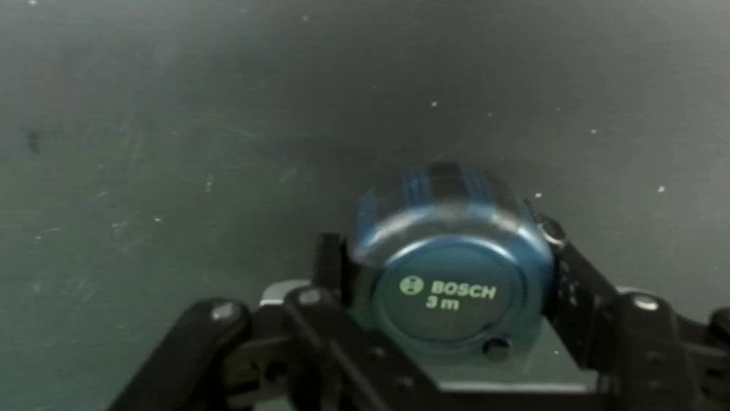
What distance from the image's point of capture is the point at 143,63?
187 millimetres

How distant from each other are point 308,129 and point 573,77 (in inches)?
3.70

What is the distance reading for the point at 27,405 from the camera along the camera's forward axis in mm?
287

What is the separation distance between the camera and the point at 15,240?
228 mm

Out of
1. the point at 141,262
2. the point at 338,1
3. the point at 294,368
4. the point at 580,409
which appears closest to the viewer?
the point at 580,409

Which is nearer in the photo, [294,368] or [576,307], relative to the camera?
[294,368]

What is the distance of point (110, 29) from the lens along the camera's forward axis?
0.180 metres

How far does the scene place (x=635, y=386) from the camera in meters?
0.090

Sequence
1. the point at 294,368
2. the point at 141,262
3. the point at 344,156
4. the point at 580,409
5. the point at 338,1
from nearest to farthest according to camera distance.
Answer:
1. the point at 580,409
2. the point at 294,368
3. the point at 338,1
4. the point at 344,156
5. the point at 141,262

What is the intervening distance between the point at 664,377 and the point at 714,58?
0.137 m

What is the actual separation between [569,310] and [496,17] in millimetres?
95

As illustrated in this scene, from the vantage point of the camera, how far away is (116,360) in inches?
10.57

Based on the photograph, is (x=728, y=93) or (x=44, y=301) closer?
(x=728, y=93)

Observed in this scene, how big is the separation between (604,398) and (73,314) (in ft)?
0.780

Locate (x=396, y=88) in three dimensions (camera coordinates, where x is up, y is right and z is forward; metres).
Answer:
(0.041, 0.011, 0.191)

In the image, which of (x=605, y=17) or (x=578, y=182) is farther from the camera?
(x=578, y=182)

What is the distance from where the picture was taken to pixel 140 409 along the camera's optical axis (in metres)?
0.085

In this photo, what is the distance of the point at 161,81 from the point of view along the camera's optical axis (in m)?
0.190

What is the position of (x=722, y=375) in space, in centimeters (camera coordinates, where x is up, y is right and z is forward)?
(-3.6, 7.5, 11.7)

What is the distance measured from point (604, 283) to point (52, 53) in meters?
0.188

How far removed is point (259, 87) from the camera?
191 millimetres

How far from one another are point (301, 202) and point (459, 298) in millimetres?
88

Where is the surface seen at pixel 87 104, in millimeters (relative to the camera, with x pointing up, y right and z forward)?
(37, -102, 195)
